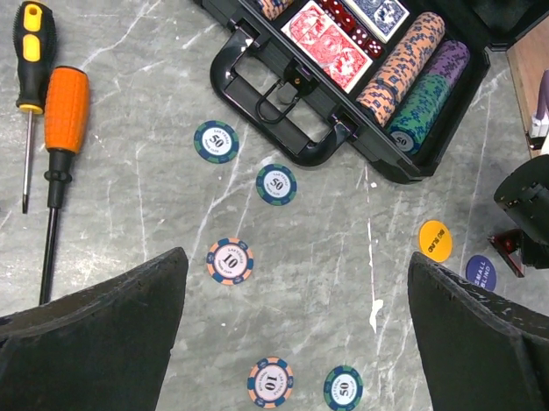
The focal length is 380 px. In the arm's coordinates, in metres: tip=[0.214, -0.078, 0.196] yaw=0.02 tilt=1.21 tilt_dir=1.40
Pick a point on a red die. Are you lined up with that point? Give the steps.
Red die: pixel (374, 48)
Where the gripper would land if lowered straight down: (204, 287)
Error right in the image ≈ 0.153 m
Error up in the image ≈ 0.265 m
Image right, in the arm's axes = (cos(yaw), sin(yaw)) = (cos(0.02), sin(0.02)) = (1.000, 0.020)
Image up, in the arm's axes = (-sin(yaw), cos(yaw)) = (-0.020, 1.000)
Move = error right * image right + error up * image up = 0.153 * (1.000, 0.020) + 0.265 * (-0.020, 1.000) = (0.148, 0.268) m
Goal = tip + move = (0.214, -0.078) + (0.148, 0.268) = (0.362, 0.190) m
Distance to move = sqrt(0.148^2 + 0.268^2) = 0.306 m
Lined up (within 0.02 m)? 0.306 >= 0.02, so no
